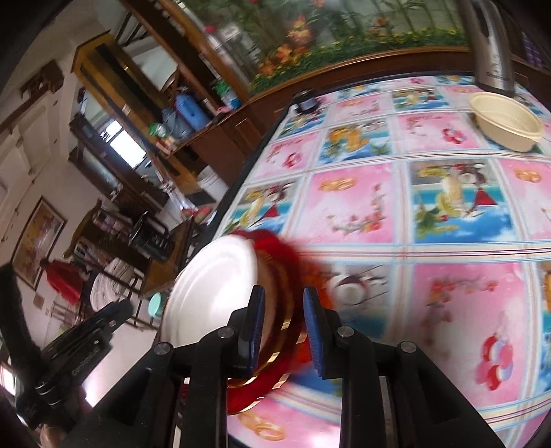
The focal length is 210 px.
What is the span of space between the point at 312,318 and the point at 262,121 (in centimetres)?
156.2

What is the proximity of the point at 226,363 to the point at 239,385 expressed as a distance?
0.111 metres

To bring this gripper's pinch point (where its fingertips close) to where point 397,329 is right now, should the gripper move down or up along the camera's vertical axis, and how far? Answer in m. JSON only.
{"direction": "down", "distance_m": 0.040}

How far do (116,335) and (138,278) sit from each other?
1.396 metres

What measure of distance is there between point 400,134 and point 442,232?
0.642ft

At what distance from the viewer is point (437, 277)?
148 mm

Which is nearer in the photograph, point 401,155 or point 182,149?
point 401,155

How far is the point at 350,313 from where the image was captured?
17.5 cm

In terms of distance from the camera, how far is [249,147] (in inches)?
58.51

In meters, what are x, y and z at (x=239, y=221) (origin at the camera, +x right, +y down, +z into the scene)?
(-0.070, -0.026, 0.350)

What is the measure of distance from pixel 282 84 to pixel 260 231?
127.6 centimetres

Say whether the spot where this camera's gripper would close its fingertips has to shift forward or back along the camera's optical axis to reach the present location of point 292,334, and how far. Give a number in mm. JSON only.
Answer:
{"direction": "forward", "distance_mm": 36}

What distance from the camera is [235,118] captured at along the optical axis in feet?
4.299

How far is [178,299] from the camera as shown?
0.730 feet

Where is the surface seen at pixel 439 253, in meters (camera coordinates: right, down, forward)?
(0.147, 0.016, 0.157)

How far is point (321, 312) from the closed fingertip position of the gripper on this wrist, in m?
0.039

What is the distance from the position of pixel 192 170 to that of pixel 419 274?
2.229m

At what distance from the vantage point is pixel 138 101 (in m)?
1.402

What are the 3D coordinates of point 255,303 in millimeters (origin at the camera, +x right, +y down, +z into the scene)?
(-13, 34, 104)

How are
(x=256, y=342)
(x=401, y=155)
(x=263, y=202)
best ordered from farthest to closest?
(x=263, y=202) > (x=401, y=155) > (x=256, y=342)

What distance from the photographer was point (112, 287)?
3.576 ft

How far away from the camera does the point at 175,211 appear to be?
2.741 meters

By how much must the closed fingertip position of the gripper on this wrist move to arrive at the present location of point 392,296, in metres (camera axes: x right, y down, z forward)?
(0.097, 0.015, 0.034)

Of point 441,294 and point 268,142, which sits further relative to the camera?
point 268,142

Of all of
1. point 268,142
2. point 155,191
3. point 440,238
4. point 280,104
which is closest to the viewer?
point 440,238

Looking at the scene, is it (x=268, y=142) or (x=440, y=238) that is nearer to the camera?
(x=440, y=238)

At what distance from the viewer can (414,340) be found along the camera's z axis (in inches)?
5.13
